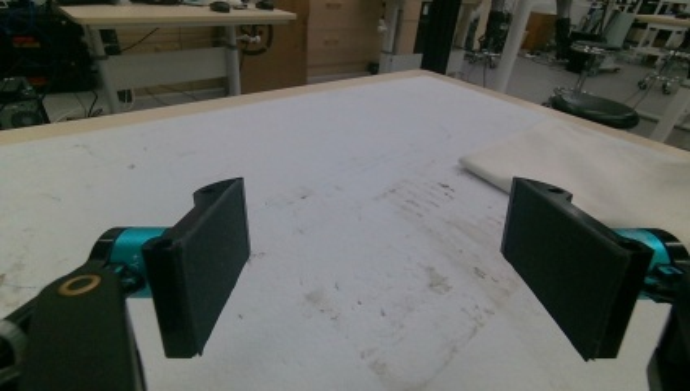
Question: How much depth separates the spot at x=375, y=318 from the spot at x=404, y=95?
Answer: 342 mm

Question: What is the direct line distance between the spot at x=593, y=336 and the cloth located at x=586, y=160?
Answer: 346 mm

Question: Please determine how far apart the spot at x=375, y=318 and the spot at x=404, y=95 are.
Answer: 412 mm

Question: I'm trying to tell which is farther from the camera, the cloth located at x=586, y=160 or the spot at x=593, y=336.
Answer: The cloth located at x=586, y=160

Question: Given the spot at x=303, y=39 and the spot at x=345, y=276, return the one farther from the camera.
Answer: The spot at x=303, y=39

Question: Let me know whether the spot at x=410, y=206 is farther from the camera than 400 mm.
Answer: No

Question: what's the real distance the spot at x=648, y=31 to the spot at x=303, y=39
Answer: 3276 mm

